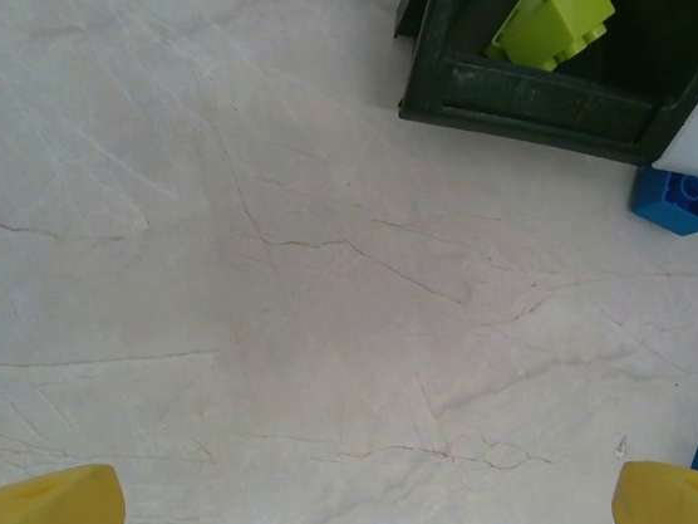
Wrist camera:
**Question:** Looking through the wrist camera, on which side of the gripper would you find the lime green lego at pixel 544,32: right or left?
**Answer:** Right

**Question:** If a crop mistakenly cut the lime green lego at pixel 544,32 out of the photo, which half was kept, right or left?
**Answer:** Left

